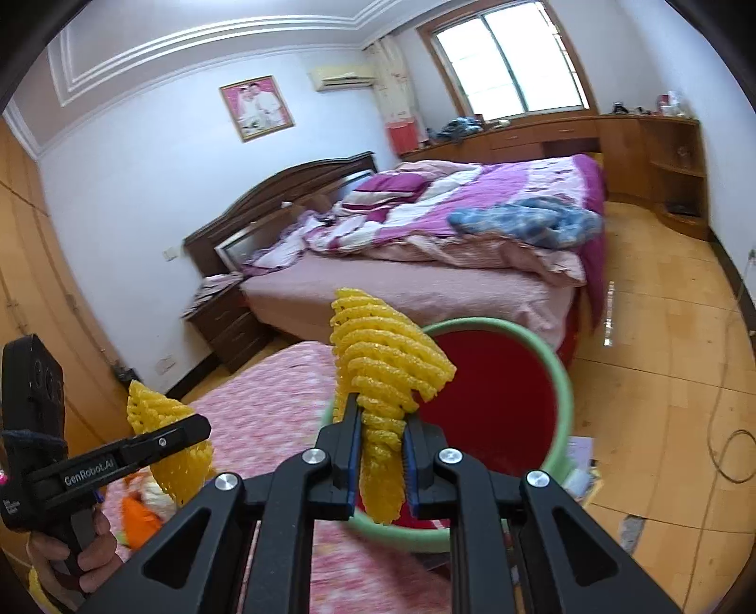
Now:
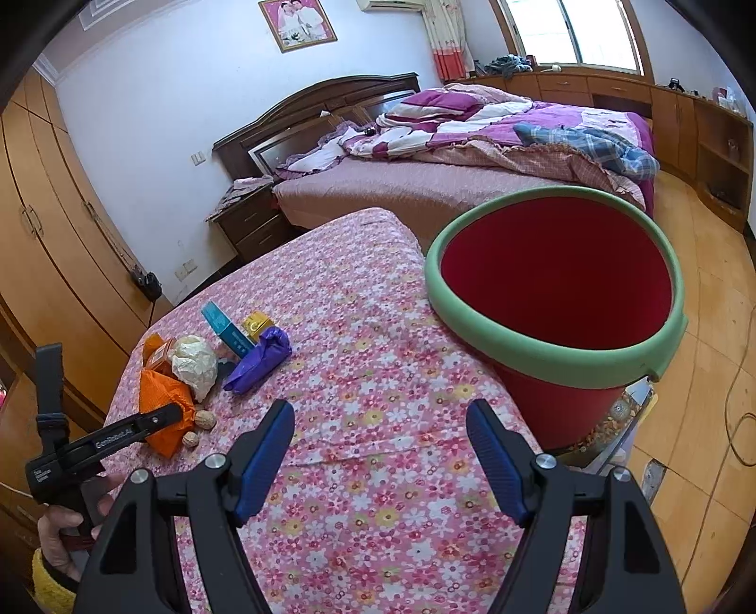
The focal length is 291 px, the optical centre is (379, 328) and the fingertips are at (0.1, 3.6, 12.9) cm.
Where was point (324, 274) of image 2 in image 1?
[254, 423]
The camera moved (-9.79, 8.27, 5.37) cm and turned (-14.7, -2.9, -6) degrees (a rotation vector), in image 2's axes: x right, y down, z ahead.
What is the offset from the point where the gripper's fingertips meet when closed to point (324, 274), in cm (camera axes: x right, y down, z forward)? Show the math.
Match in image 1: (254, 423)
Lens distortion: too large to triangulate
Depth by eye ≈ 34.3 cm
Right of the camera ≈ -6.6 cm
Down from the camera ≈ -6.5 cm
Offset = (right, down, depth) - fingertips = (-6.6, -6.5, 34.3) - (0.1, 3.6, 12.9) = (-6.7, -10.1, 21.4) cm
Between the fingers? no
